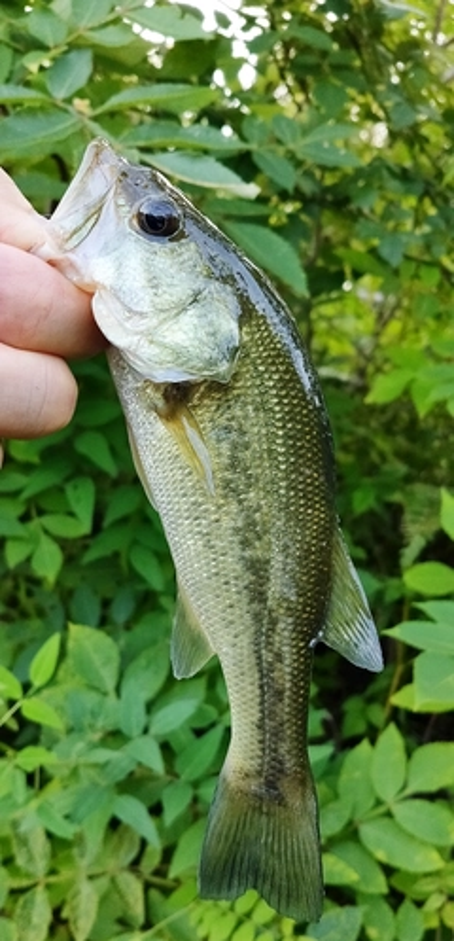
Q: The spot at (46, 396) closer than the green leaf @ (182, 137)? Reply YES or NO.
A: YES
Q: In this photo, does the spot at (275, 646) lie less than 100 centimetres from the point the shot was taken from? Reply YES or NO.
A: YES
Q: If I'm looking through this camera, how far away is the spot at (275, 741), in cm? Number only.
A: 43.7
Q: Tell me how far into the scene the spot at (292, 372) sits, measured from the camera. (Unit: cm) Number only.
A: 40.7
